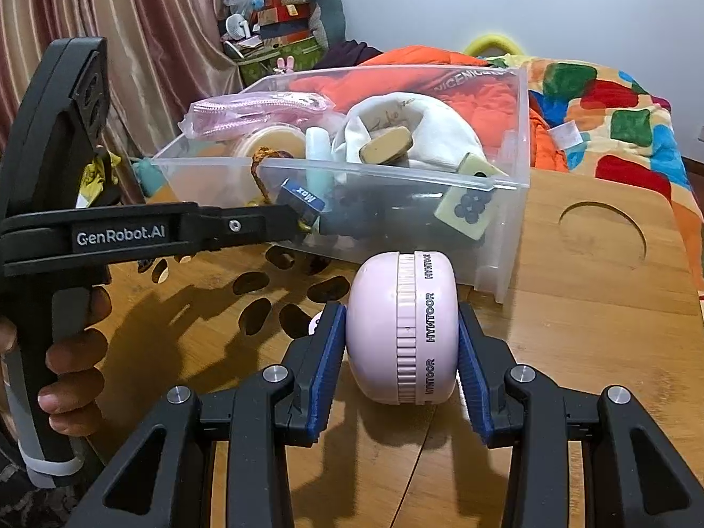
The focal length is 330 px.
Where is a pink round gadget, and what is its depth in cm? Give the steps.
Location: (402, 305)
Edges: (346, 328), (458, 328)
Apparent size = 458 - 346 = 112 px
Real size ≈ 3.7 cm
Depth = focal length * real size / apparent size = 330 * 3.7 / 112 = 10.9 cm
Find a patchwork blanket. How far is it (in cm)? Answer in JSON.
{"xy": [629, 145], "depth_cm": 51.4}
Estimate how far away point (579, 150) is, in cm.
56.2
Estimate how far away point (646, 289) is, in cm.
15.8
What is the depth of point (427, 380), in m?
0.098
